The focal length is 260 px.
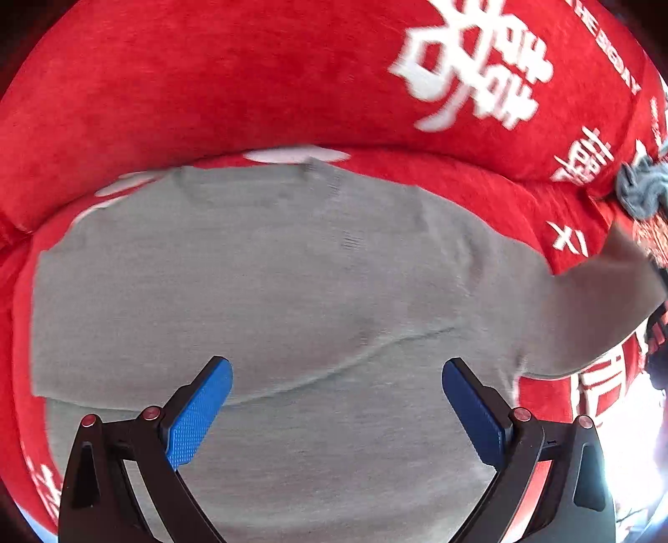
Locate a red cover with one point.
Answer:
[167, 84]

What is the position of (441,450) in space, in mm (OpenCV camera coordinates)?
(80, 124, 150)

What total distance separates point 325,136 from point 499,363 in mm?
259

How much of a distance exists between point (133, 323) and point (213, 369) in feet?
0.395

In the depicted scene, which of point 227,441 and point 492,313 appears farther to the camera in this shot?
point 492,313

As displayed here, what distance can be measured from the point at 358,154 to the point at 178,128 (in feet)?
0.600

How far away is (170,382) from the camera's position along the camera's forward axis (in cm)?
14.3

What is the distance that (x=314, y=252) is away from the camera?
0.196 metres

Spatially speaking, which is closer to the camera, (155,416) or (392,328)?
(155,416)

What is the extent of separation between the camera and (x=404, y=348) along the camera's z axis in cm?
17.7

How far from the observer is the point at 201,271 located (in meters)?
0.176

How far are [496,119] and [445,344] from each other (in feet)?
0.768

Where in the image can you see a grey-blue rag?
[641, 192]

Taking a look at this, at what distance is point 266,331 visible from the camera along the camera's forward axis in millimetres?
168

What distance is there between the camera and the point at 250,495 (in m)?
0.121

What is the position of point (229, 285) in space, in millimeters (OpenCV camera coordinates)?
(-76, 1, 176)

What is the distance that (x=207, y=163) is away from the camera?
8.53 inches

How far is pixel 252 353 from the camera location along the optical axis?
0.527 ft

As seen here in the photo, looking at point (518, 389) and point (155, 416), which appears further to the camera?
point (518, 389)
